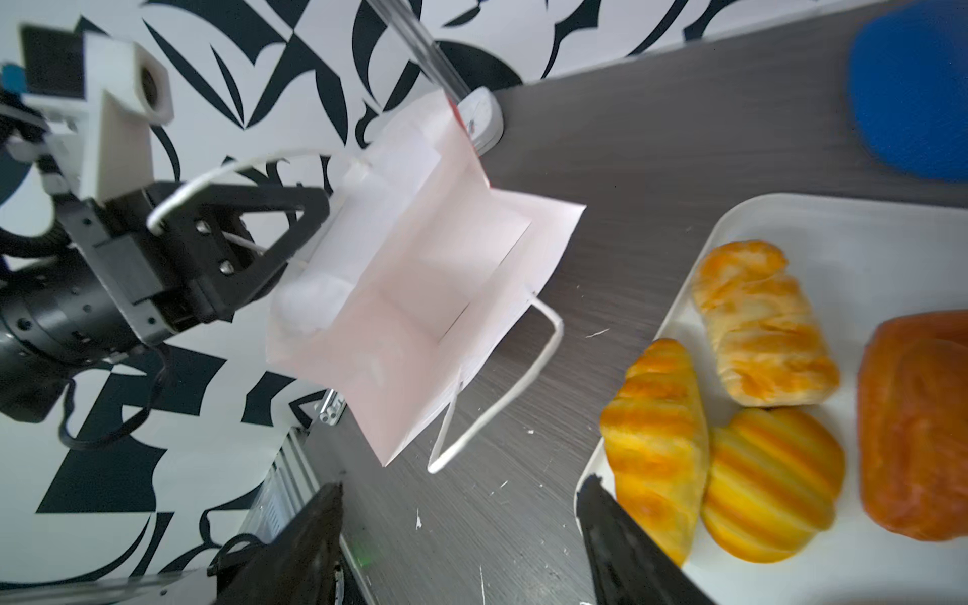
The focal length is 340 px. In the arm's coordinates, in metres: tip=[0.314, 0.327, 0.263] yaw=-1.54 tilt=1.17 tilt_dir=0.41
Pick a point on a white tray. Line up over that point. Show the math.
White tray: pixel (863, 236)
Where the gripper would land: (653, 515)
Offset right in the picture ≈ 0.168 m
Offset up in the picture ≈ 0.155 m
Picture right, in the arm's axes = (cos(yaw), sin(yaw)) = (cos(-1.54), sin(-1.54)) = (0.031, -1.000)
Picture up, in the arm's axes = (-sin(yaw), cos(yaw)) = (1.000, 0.031)
Move = offset right * picture right + offset up * picture up = 0.168 * (0.031, -1.000) + 0.155 * (1.000, 0.031) = (0.160, -0.163) m
New position = tip + move = (0.314, 0.327) + (0.160, -0.163) = (0.474, 0.164) m
Length of the move = sqrt(0.160^2 + (-0.163)^2) = 0.228 m
Lined up before moving (within 0.02 m)? 0.228 >= 0.02, so no
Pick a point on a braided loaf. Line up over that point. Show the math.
Braided loaf: pixel (759, 324)
Where the gripper would land: (653, 515)
Offset right in the picture ≈ 0.092 m
Offset up in the picture ≈ 0.101 m
Picture right, in the arm's axes = (cos(yaw), sin(yaw)) = (cos(-1.54), sin(-1.54)) = (0.031, -1.000)
Picture up, in the arm's axes = (-sin(yaw), cos(yaw)) = (1.000, 0.031)
Move = offset right * picture right + offset up * picture up = 0.092 * (0.031, -1.000) + 0.101 * (1.000, 0.031) = (0.104, -0.089) m
New position = tip + move = (0.314, 0.327) + (0.104, -0.089) = (0.418, 0.238) m
Length of the move = sqrt(0.104^2 + (-0.089)^2) = 0.137 m
Lined up before moving (within 0.02 m)? 0.137 >= 0.02, so no
